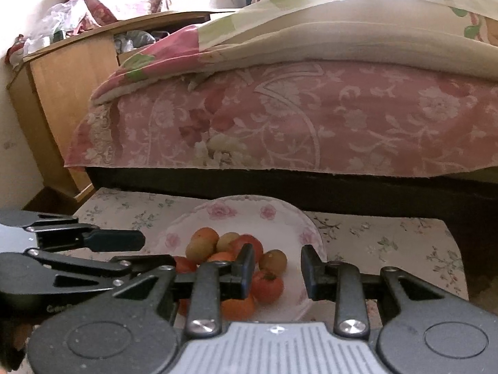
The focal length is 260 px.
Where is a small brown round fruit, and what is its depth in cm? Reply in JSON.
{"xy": [273, 261], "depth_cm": 21.9}
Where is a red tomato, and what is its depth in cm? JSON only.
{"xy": [267, 286], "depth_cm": 19.4}
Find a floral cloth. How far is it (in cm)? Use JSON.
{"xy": [420, 246], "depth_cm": 22.9}
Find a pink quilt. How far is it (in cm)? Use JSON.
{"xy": [347, 117], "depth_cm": 23.7}
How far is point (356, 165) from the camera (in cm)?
24.9
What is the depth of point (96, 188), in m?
0.439
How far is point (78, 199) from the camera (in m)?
0.680
